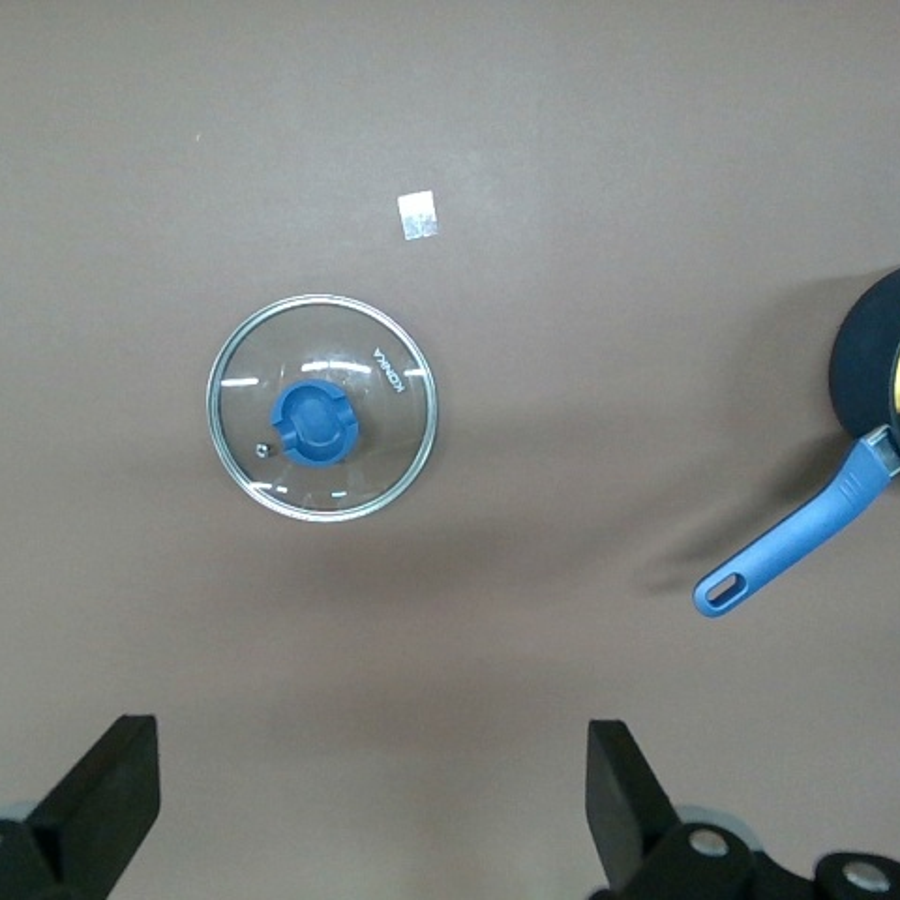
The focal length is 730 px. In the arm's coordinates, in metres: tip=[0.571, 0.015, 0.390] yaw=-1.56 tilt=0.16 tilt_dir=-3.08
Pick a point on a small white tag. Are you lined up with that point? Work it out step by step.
Small white tag: at (417, 216)
Going straight down, the gripper lands at: (403, 414)
Offset right in the picture ≈ 0.015 m
Offset up in the picture ≈ 0.142 m
Picture right, in the arm's axes = (cos(yaw), sin(yaw)) = (cos(-1.56), sin(-1.56)) = (0.011, -1.000)
Picture up, in the arm's axes = (-sin(yaw), cos(yaw)) = (1.000, 0.011)
Move = offset right × picture right + offset up × picture up = 0.015 × (0.011, -1.000) + 0.142 × (1.000, 0.011) = (0.142, -0.013) m
Goal = tip + move = (0.571, 0.015) + (0.142, -0.013) = (0.713, 0.002) m
Length of the move = √(0.142² + (-0.013)²) = 0.143 m
Lined up (within 0.02 m)? 0.143 ≥ 0.02, so no
